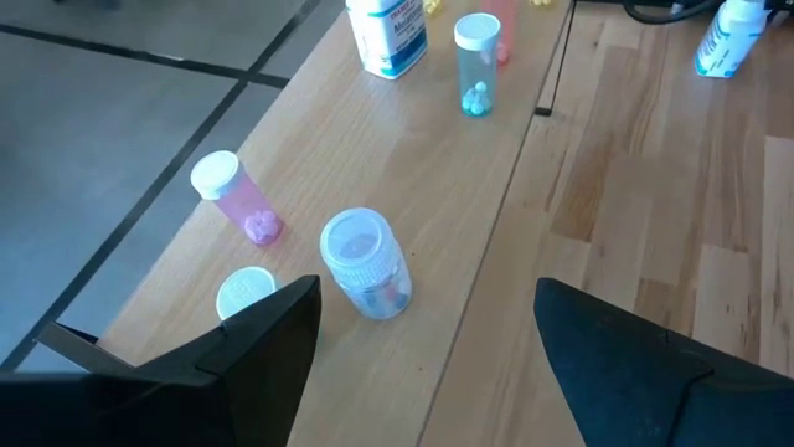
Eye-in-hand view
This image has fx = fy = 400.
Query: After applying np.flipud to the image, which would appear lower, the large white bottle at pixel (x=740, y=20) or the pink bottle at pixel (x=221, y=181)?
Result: the large white bottle
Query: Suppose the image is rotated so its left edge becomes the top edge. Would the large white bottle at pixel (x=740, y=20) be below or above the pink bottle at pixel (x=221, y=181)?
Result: below
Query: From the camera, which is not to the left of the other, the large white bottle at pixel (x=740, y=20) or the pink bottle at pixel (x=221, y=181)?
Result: the large white bottle
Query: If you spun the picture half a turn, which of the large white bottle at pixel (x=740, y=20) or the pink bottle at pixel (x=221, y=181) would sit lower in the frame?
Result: the large white bottle
